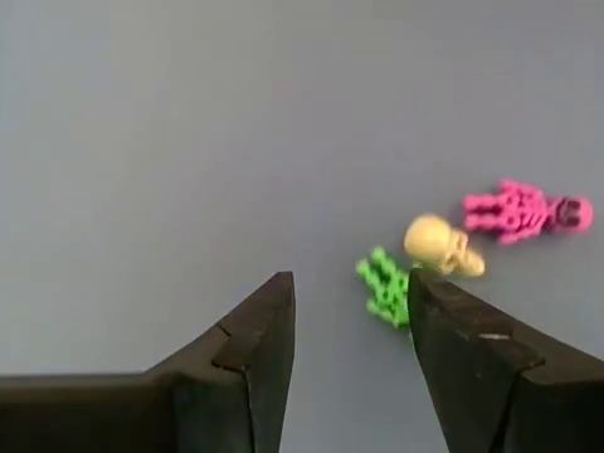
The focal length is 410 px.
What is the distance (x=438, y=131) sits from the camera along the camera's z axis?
13.8 centimetres

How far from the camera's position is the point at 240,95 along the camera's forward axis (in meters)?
0.154

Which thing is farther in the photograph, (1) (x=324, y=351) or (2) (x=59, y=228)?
(2) (x=59, y=228)

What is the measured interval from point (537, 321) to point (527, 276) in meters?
0.014

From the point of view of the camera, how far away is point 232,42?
158 millimetres

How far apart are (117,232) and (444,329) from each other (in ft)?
0.408

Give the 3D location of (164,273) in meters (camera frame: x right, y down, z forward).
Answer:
(-0.050, 0.017, 0.149)

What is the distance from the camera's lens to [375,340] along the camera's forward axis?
13.3cm

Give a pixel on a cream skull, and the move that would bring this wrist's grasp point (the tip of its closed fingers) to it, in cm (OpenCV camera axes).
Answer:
(442, 246), offset (2.9, -1.3, 1.1)

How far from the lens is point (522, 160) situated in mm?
132

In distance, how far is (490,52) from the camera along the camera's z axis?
0.139 m

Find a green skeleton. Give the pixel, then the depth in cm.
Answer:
(385, 288), 13.1 cm

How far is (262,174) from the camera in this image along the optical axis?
0.485 feet

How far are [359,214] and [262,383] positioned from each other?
8.0cm

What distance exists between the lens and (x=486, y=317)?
0.076 metres

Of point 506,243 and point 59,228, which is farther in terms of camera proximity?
point 59,228

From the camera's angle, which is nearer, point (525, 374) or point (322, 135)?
point (525, 374)

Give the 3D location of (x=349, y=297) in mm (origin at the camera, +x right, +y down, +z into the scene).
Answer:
(16, 24, 136)

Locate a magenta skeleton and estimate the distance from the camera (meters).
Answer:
(525,210), 0.124 meters

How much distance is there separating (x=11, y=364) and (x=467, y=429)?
163 millimetres
